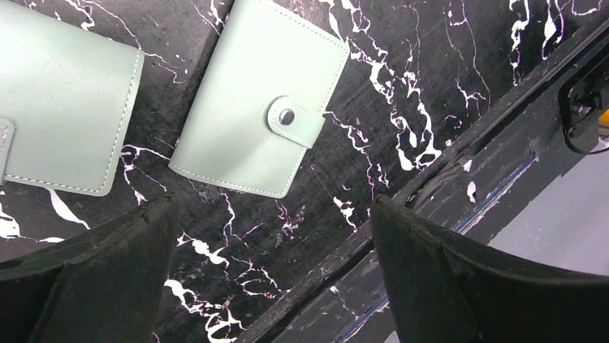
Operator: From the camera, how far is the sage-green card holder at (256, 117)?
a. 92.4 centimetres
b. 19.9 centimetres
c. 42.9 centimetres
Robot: b
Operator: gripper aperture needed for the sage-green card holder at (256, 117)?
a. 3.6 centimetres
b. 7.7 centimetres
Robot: b
